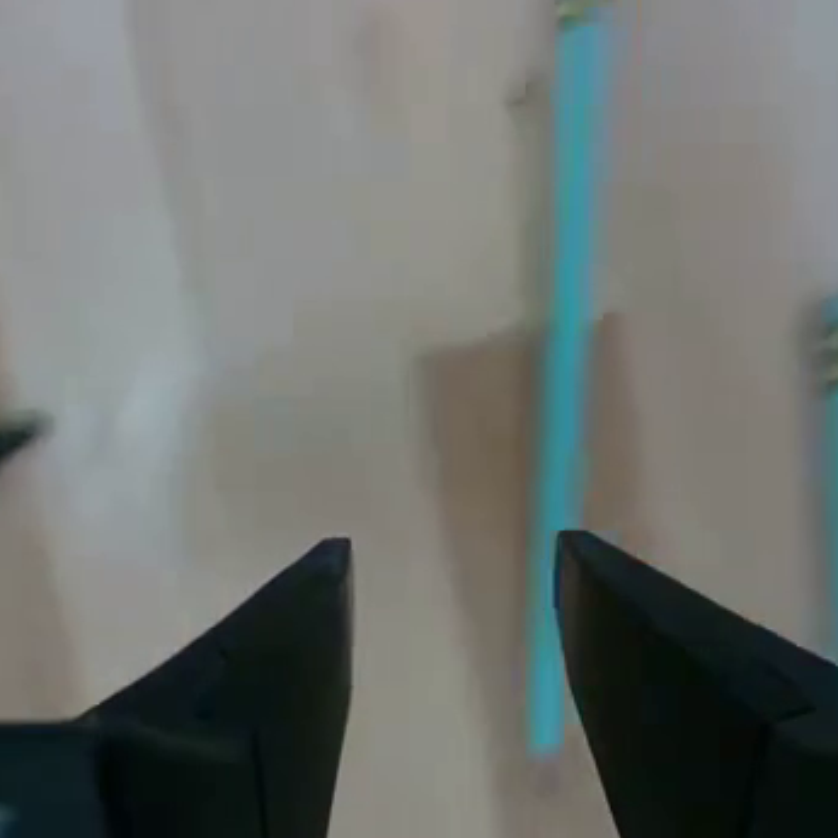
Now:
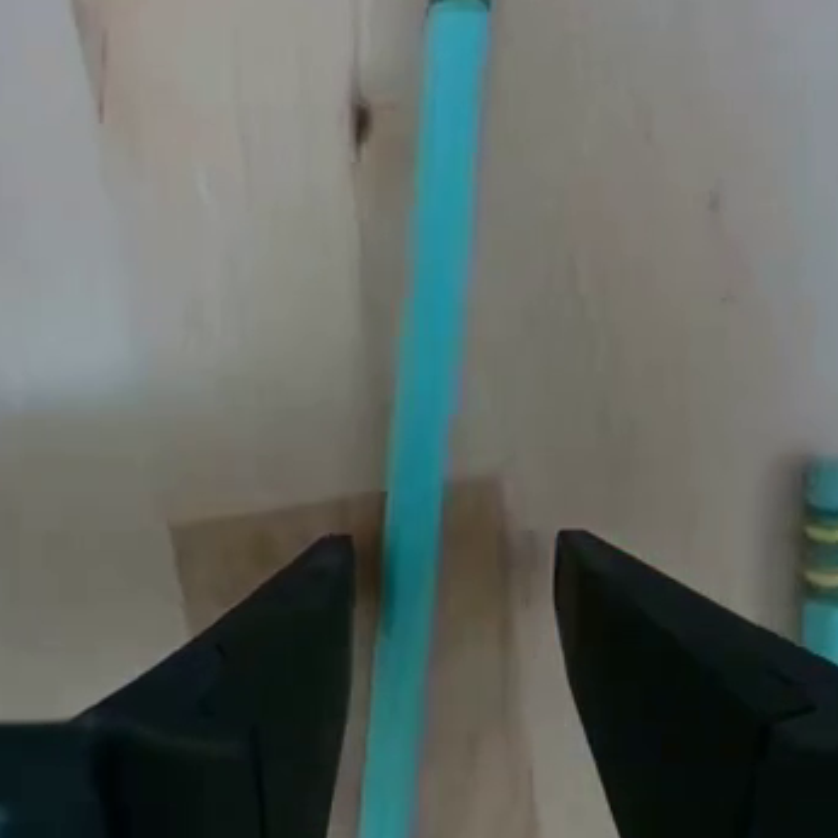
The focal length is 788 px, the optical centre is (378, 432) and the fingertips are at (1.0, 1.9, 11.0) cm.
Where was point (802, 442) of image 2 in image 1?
[819, 282]
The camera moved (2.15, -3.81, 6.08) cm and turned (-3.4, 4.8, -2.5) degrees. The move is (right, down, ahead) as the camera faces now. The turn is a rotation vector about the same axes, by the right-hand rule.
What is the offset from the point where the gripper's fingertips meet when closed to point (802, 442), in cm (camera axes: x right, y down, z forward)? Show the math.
In image 1: (819, 282)
Lens distortion: small
Without the rotation = (819, 282) rotated by (3.4, -4.8, 2.5) degrees = (748, 258)
Parallax in y = 258 − 442 = -184 px
Pixels from centre = 258 − 432 = -174 px
Depth = (focal length × move down − pixels from centre × move ahead) / parallax = (788 × (-3.81) − (-174) × 6.08) / (-184) = (-3002.28 − (-1057.92)) / (-184) = -1944.36 / (-184) = 10.6 cm
Right of the camera = (x − centre x) × depth / focal length = (802 − 378) × 10.6 / 788 = 5.7 cm
Down from the camera = (y − centre y) × depth / focal length = (442 − 432) × 10.6 / 788 = 0.1 cm
Offset = (right, down, depth) − fingertips = (5.7, 0.1, 10.6) − (1.0, 1.9, 11.0) = (4.7, -1.8, -0.4) cm
Between the fingers? maybe
